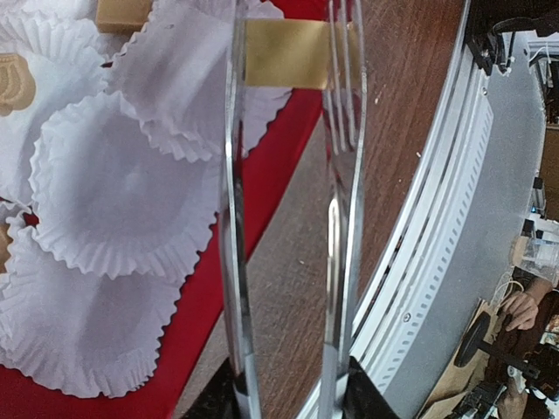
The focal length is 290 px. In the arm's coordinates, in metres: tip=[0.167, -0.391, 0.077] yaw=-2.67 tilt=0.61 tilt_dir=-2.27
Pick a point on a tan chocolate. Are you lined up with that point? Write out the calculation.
Tan chocolate: pixel (283, 51)
Going straight down, the gripper lands at: (289, 370)
Gap right in the image ≈ -0.001 m
Gap up in the image ≈ 0.102 m
Image right, in the arm's axes = (cos(yaw), sin(yaw)) = (cos(-2.67), sin(-2.67)) = (-0.891, -0.454)
Image up, in the arm's axes = (-sin(yaw), cos(yaw)) = (0.454, -0.891)
Move = gap right * image right + gap up * image up = -0.001 * (-0.891, -0.454) + 0.102 * (0.454, -0.891) = (0.047, -0.090) m
Target = tip + move = (0.167, -0.391) + (0.047, -0.090) = (0.214, -0.481) m
Length of the move = sqrt(0.047^2 + (-0.090)^2) = 0.102 m
Lined up (within 0.02 m)? 0.102 >= 0.02, so no
